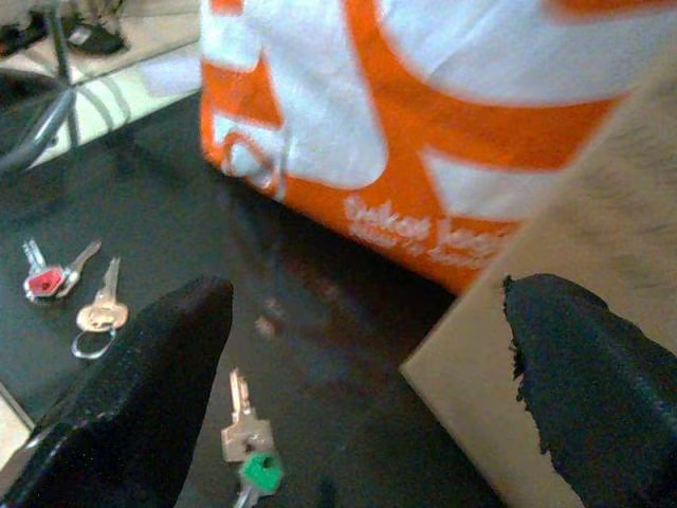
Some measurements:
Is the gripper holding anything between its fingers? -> No, the gripper's fingers are apart with nothing held between them.
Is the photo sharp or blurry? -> It is rather blurry and grainy, especially around the printed bag.
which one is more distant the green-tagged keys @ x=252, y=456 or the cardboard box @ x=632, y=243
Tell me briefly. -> Probably the green-tagged keys.
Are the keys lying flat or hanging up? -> They are lying flat on the dark surface.
